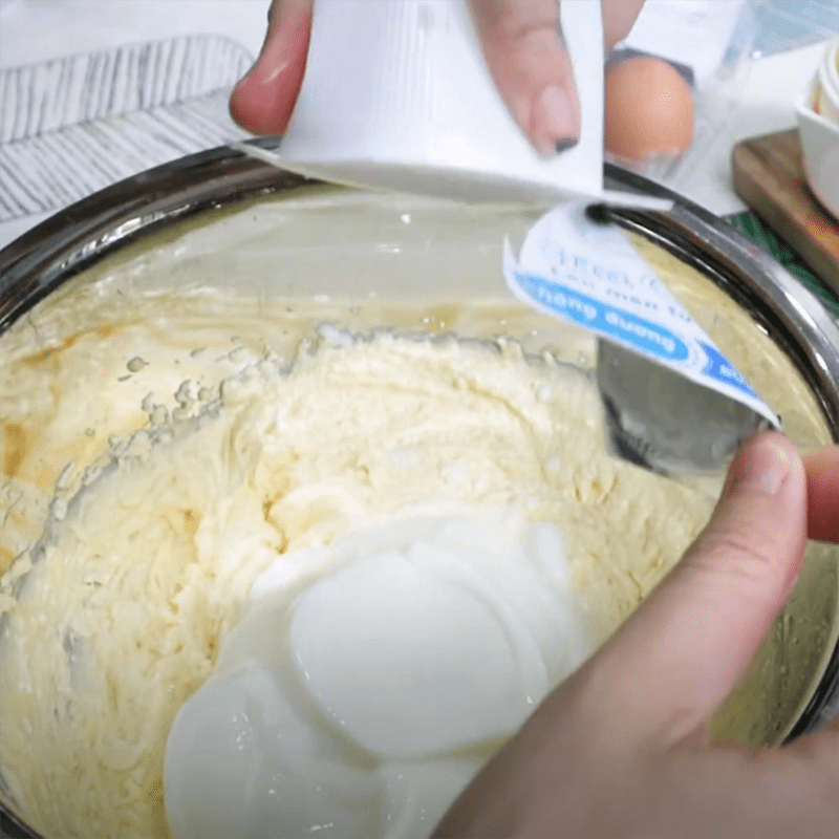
Input: Edge to edge, how wide is the brown egg, in millimetres? Leave out the unit.
Output: 39
Input: hey which is further back, the brown egg or the blue and white label
Output: brown egg
